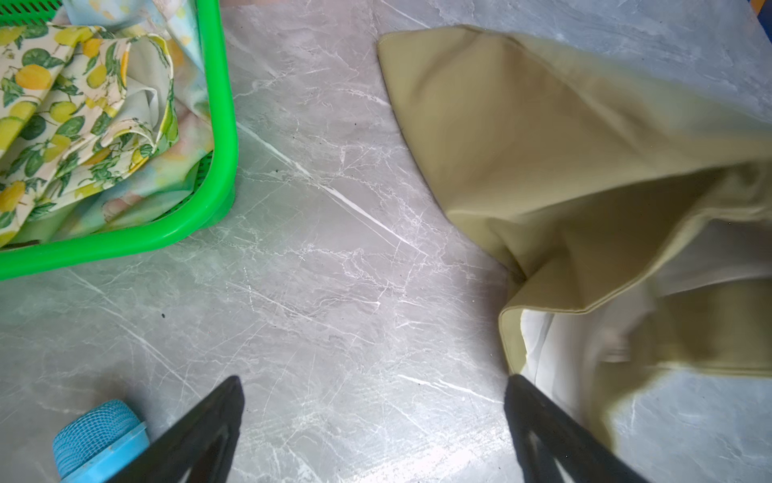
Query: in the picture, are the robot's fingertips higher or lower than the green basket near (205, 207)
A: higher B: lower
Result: B: lower
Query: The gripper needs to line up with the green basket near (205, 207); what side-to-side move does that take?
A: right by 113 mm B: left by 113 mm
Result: B: left by 113 mm
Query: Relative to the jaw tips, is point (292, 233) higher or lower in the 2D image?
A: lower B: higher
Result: B: higher
